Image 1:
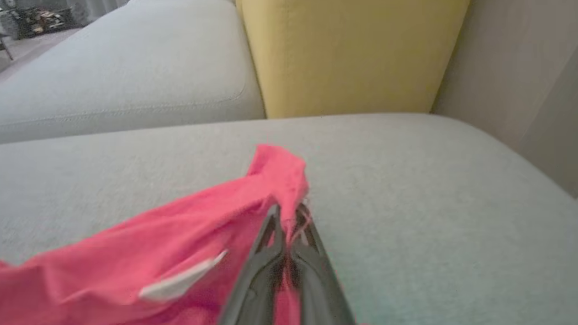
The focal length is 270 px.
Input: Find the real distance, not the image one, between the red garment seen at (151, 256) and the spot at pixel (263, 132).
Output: 0.214 metres
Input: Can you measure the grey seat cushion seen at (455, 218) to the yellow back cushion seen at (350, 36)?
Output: 0.300 metres
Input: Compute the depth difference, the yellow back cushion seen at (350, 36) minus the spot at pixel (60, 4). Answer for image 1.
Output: -2.171 metres
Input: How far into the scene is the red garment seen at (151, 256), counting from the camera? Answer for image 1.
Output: 0.139 metres
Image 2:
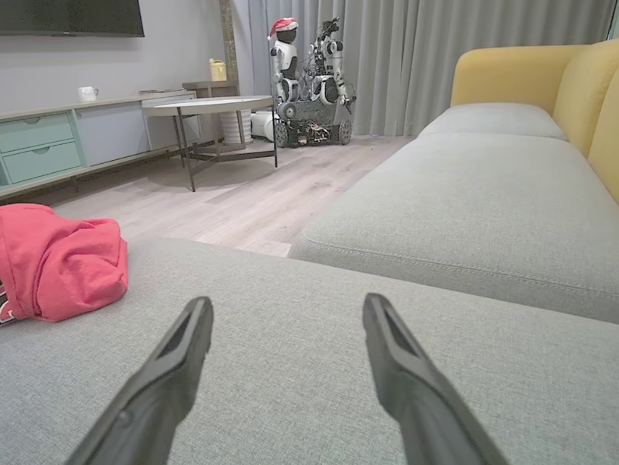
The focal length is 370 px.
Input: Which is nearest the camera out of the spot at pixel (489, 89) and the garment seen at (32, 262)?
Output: the garment seen at (32, 262)
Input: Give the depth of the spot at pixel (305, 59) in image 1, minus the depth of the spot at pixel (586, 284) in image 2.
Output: -0.075 metres
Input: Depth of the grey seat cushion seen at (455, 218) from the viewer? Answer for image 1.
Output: 0.219 metres
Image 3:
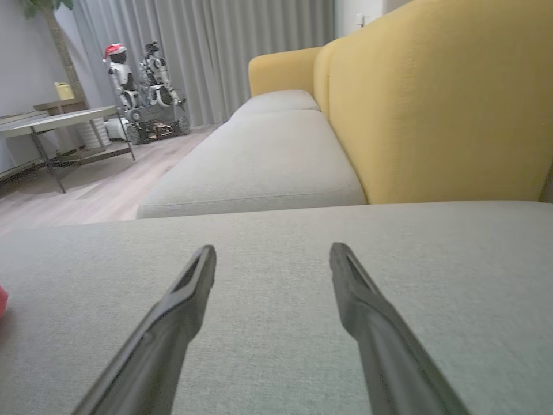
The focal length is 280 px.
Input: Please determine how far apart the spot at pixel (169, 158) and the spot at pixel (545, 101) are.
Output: 2.403 metres
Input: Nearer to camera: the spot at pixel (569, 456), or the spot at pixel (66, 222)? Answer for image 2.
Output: the spot at pixel (569, 456)
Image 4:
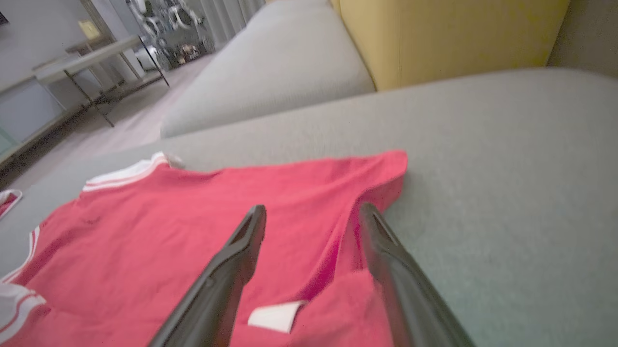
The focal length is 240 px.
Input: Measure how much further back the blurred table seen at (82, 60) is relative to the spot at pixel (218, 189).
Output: 1.303 metres
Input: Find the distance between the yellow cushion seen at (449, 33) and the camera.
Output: 0.389 metres
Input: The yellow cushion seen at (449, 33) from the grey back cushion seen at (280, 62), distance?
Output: 0.397 metres
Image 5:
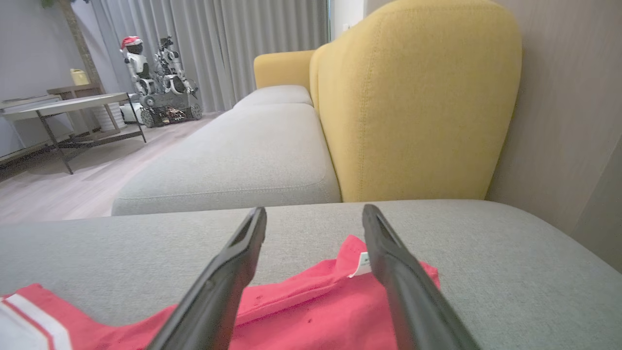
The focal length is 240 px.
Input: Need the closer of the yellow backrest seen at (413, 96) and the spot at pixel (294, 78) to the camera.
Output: the yellow backrest seen at (413, 96)
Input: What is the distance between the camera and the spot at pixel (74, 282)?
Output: 0.260 metres
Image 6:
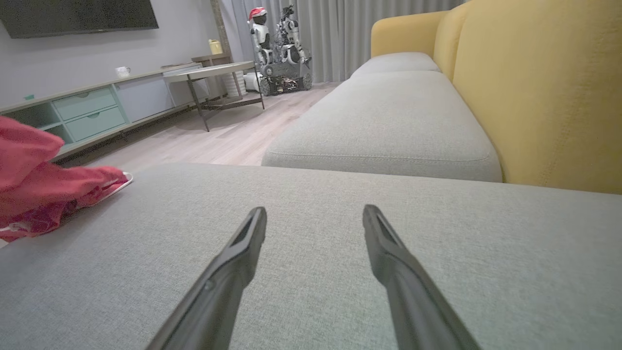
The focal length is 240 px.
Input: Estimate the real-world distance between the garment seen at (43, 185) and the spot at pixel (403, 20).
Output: 2.853 metres
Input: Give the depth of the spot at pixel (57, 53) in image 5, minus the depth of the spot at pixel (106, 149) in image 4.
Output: 0.922 metres
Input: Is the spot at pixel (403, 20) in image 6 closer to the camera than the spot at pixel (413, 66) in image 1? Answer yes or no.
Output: no
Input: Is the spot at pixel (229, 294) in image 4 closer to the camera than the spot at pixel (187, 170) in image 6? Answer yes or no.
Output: yes
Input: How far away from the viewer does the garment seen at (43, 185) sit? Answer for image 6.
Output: 0.326 metres
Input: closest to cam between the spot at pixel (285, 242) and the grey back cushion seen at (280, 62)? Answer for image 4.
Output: the spot at pixel (285, 242)
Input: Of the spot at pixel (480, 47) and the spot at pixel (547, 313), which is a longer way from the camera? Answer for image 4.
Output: the spot at pixel (480, 47)
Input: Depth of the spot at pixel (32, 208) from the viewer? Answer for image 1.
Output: 0.215 metres
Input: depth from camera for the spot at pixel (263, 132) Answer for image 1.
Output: 0.330 metres
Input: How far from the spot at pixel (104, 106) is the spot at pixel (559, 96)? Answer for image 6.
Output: 2.528 metres
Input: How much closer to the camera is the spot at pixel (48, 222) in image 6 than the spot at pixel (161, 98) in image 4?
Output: 1.672 metres
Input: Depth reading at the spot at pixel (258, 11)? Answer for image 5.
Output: 3.037 metres
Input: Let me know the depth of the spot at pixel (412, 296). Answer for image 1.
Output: 0.164 metres
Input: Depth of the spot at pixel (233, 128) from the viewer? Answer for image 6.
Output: 2.062 metres
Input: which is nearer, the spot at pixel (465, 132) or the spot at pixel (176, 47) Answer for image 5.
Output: the spot at pixel (465, 132)
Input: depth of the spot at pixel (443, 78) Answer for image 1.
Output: 0.504 metres
